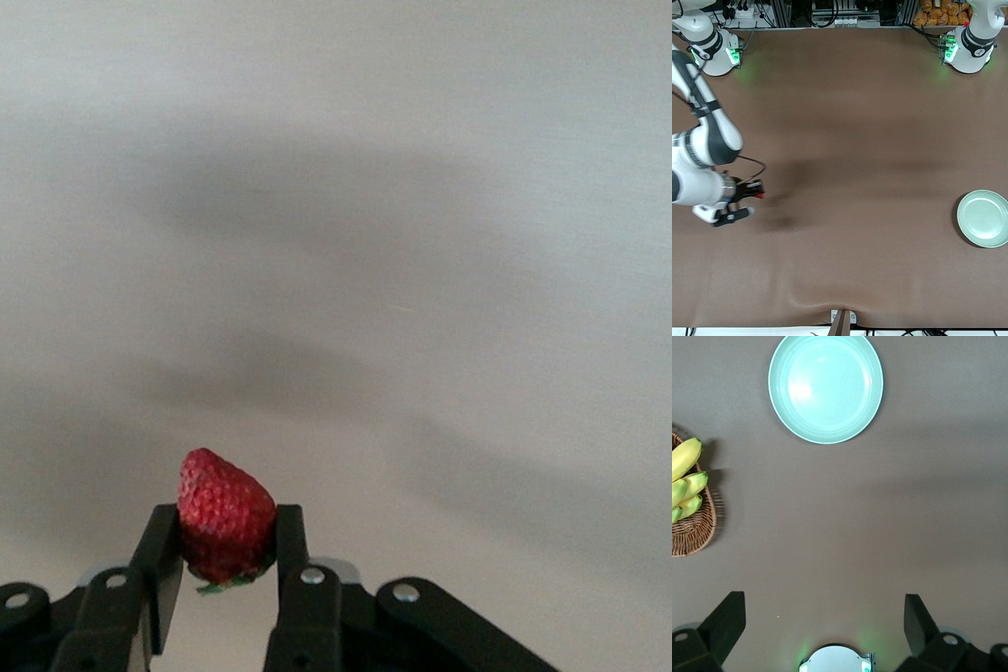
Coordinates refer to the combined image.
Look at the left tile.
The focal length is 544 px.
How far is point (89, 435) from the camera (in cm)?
29.3
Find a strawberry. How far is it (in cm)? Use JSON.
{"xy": [226, 511], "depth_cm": 14.0}
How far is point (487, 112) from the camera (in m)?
0.196
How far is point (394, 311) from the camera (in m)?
0.226
